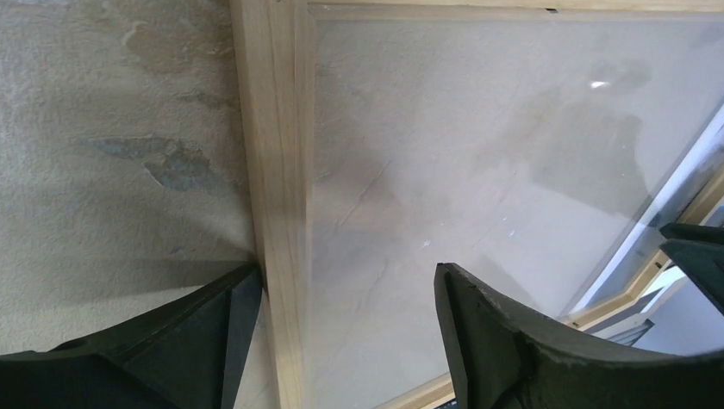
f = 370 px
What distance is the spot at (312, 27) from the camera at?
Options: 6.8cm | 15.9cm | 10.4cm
10.4cm
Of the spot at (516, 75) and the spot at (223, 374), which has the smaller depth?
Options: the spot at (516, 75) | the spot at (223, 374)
the spot at (223, 374)
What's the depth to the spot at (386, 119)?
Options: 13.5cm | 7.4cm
13.5cm
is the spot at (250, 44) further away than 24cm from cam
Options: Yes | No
No
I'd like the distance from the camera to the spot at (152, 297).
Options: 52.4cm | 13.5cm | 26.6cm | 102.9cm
13.5cm
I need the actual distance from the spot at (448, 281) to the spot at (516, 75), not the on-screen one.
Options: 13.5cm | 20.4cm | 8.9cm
8.9cm
